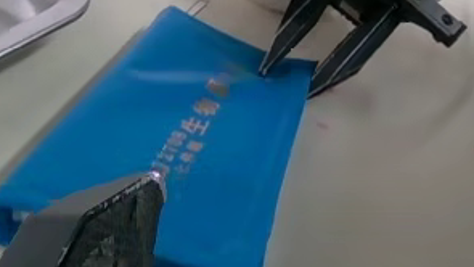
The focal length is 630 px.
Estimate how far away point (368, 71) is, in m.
0.367
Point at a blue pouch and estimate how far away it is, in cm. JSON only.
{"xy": [182, 108], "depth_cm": 26.7}
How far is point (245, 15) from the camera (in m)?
0.381
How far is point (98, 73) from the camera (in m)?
0.293
